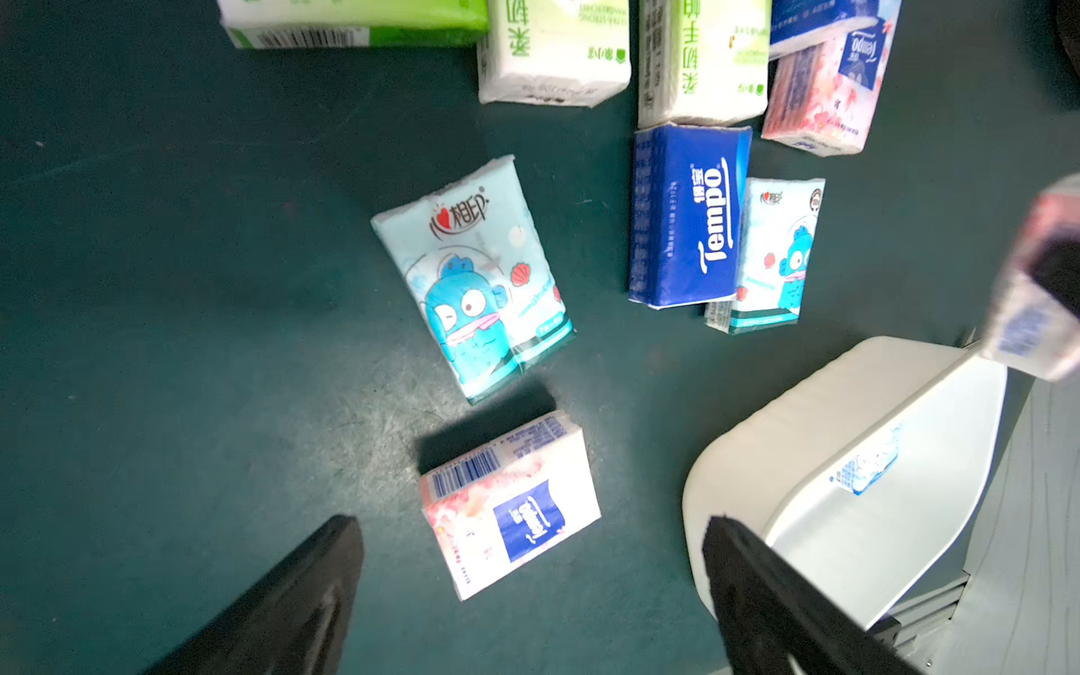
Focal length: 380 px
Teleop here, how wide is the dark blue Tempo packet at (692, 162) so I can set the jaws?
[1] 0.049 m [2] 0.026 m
[1]
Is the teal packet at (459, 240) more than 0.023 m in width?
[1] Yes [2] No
[1]
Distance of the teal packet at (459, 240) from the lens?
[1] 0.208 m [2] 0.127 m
[2]
